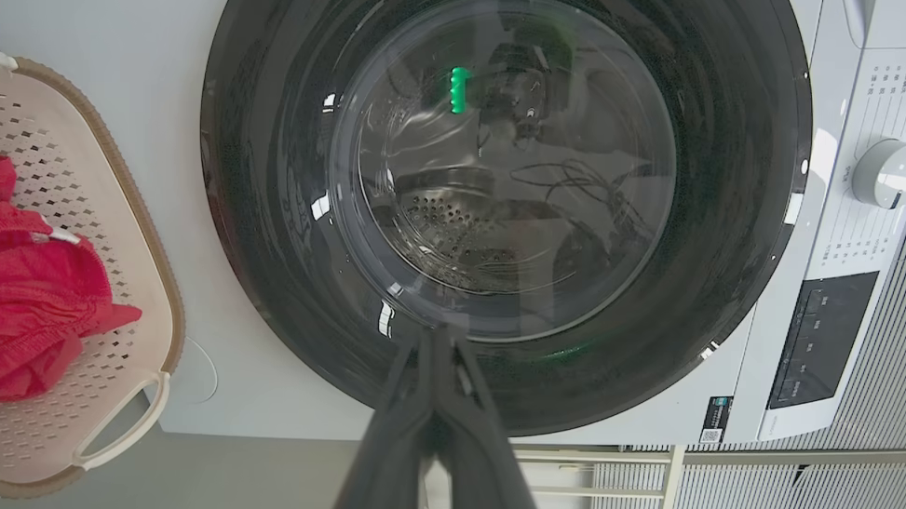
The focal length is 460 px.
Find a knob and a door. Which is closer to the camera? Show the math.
Knob: at (891, 172), depth ≈ 32.6 cm
Door: at (271, 242), depth ≈ 38.9 cm
Compare the depths: 32.6 < 38.9
Answer: knob
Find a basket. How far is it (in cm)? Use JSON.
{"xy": [131, 214], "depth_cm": 40.7}
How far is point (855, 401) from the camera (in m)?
0.600
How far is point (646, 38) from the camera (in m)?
0.322
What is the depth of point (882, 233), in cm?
36.0
